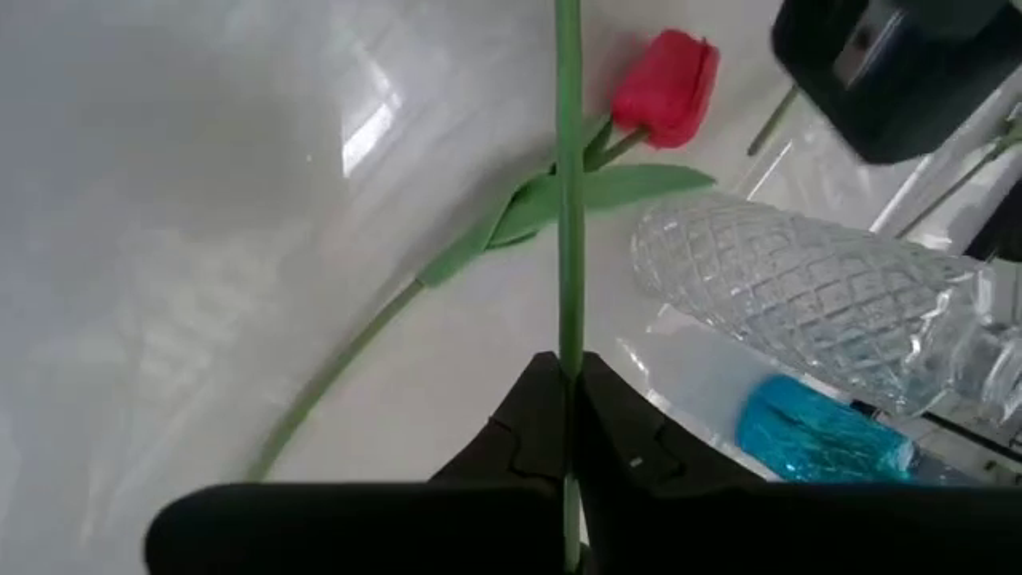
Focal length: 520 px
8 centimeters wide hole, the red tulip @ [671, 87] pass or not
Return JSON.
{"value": true}

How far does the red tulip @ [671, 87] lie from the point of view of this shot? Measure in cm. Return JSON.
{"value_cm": 17.8}

